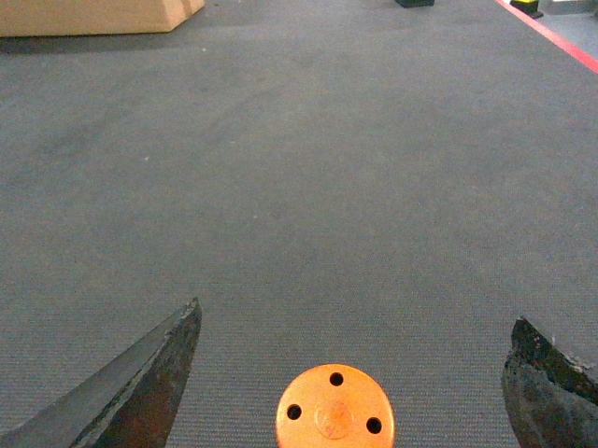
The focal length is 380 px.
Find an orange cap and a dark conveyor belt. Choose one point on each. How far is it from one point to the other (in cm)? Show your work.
Orange cap: at (333, 406), depth ≈ 14.3 cm
Dark conveyor belt: at (362, 175), depth ≈ 39.5 cm
Offset across the image ≈ 13.7 cm
Depth offset = 39.5 − 14.3 = 25.2 cm
Total distance = √(offset across the image² + depth offset²) = √(13.7² + 25.2²) = 28.7 cm
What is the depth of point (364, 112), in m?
0.51
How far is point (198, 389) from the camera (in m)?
0.23
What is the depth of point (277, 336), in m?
0.26
